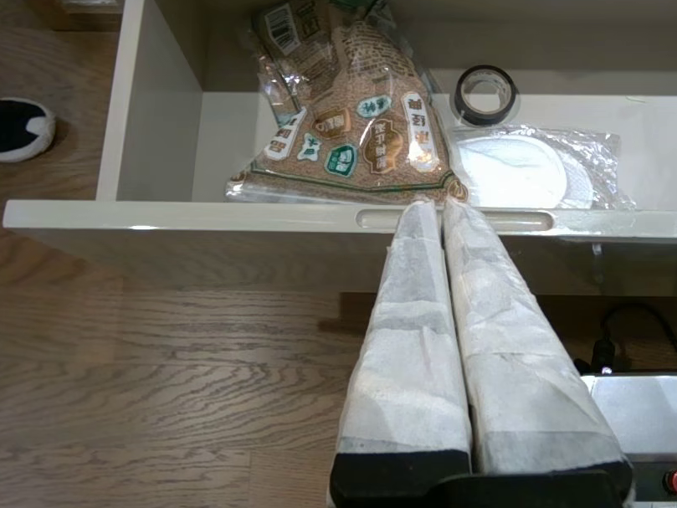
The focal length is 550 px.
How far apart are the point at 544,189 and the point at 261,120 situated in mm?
307

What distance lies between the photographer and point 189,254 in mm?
413

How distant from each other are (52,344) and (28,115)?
1.353 feet

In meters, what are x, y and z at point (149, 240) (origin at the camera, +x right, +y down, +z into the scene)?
(-0.127, -0.009, 0.382)

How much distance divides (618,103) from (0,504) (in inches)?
41.91

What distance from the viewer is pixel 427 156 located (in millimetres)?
487

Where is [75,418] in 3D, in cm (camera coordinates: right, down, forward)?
(-42.4, 26.8, 93.3)

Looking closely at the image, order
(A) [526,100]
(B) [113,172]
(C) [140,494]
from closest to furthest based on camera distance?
(B) [113,172], (A) [526,100], (C) [140,494]

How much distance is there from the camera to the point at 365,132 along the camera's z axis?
1.676ft

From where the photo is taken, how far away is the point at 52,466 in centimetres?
92.0

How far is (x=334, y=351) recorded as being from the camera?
92.4cm

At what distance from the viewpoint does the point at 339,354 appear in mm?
921

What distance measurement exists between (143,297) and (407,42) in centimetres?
62.9

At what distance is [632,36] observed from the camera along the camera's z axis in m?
0.583

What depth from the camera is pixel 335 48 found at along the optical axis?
532mm

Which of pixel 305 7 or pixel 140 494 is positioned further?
pixel 140 494

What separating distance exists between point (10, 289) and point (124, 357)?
0.242 metres

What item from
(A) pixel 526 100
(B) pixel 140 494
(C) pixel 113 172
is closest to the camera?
(C) pixel 113 172

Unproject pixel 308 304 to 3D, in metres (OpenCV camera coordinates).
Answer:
(-0.048, 0.086, 0.943)

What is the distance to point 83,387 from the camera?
944 mm

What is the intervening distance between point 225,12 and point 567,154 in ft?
1.332

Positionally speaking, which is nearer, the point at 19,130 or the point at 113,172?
the point at 113,172
